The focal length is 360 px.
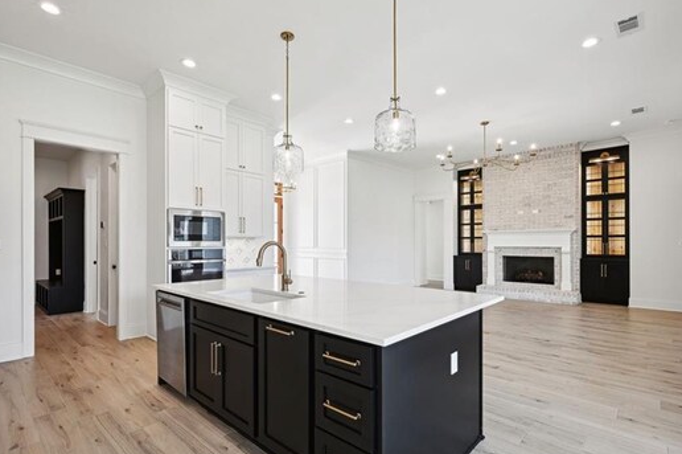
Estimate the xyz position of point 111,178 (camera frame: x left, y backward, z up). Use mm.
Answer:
(3213, -5125, 674)

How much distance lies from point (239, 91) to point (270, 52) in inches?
46.2

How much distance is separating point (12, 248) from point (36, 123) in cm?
134

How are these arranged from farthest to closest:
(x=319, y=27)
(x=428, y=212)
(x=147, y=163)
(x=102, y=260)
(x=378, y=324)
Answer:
(x=428, y=212), (x=102, y=260), (x=147, y=163), (x=319, y=27), (x=378, y=324)

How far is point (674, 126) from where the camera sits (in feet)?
20.3

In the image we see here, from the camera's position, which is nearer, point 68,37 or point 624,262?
point 68,37

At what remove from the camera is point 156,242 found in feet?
14.6

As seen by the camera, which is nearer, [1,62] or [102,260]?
[1,62]

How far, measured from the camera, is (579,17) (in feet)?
10.3

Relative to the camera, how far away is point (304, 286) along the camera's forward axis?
9.04ft

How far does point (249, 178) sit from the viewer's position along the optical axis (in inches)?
217

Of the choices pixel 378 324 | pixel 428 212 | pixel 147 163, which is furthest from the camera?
pixel 428 212

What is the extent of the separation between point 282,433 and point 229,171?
162 inches

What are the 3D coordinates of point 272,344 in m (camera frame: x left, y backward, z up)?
(0.36, -1.89, -0.63)

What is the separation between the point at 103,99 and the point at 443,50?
3.98 metres

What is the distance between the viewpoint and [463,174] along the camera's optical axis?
29.8 feet

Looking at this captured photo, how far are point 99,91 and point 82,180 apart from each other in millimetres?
2768

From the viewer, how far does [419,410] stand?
1612 millimetres

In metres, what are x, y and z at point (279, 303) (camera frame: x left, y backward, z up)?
(0.36, -2.10, -0.46)

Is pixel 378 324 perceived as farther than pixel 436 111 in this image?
No

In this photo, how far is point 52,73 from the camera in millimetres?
4065

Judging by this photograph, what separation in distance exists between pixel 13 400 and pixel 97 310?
141 inches

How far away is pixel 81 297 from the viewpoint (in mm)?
6143
